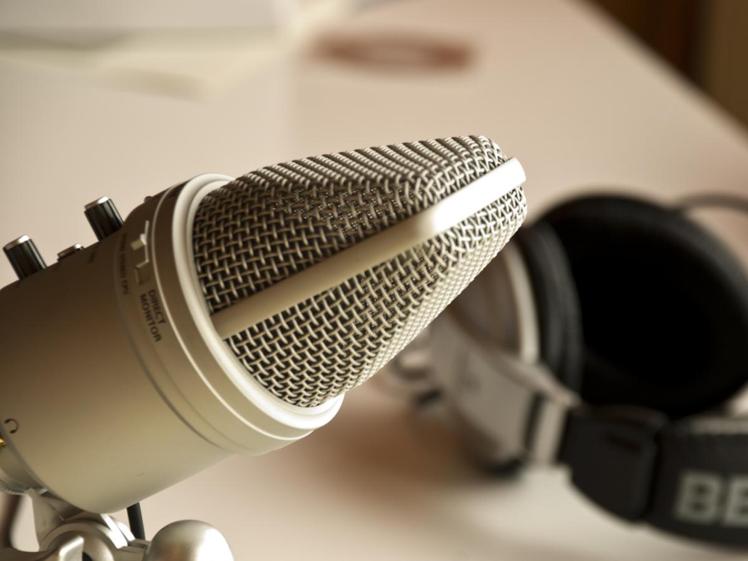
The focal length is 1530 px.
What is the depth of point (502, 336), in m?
0.47
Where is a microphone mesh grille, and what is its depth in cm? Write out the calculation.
Position in the image: (333, 224)
Opposite edges: (210, 310), (503, 161)
Size in the image = √((503 − 210)² + (310 − 161)²) = 329 px
Real size ≈ 7.0 cm
Depth = focal length × real size ÷ size in the image = 1530 × 7.0 ÷ 329 = 32.6 cm
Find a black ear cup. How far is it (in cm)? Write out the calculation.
Position in the image: (656, 306)
Opposite edges: (576, 201), (725, 398)
Size in the image = √((725 − 576)² + (398 − 201)²) = 247 px
Real size ≈ 8.6 cm
Depth = focal length × real size ÷ size in the image = 1530 × 8.6 ÷ 247 = 53.3 cm
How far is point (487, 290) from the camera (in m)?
0.48
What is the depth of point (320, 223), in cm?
32.5
